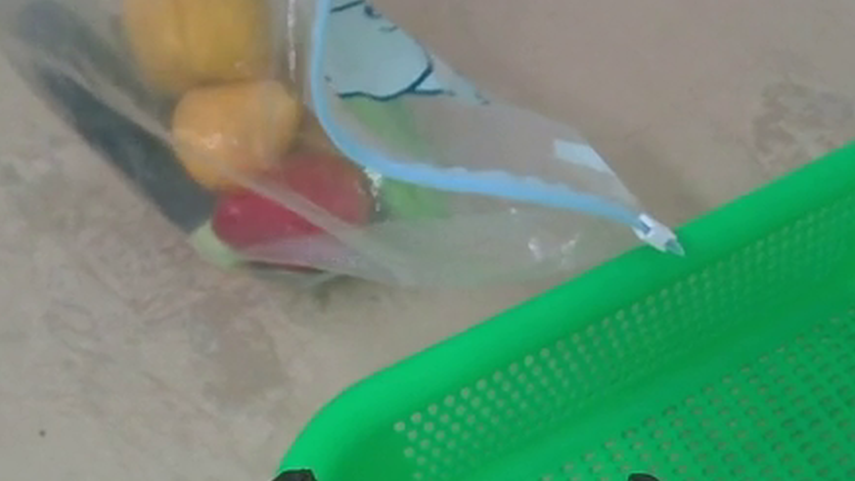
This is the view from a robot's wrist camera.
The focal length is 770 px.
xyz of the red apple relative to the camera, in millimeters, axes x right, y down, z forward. (-99, -15, 354)
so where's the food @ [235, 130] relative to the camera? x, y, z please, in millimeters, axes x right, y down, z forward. (-107, -58, 361)
